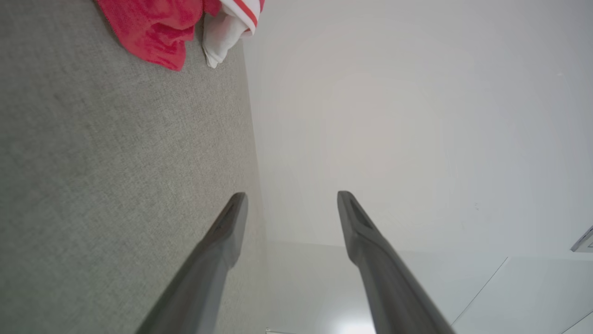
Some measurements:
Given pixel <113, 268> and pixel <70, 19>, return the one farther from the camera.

Pixel <113, 268>.

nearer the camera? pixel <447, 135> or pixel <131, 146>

Pixel <131, 146>.

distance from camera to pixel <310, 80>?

~50.4 centimetres.

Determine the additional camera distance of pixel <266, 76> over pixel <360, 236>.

~43.3 centimetres.

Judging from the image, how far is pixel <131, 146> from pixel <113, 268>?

~7.1 centimetres.

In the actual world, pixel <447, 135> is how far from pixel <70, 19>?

~63.7 centimetres.

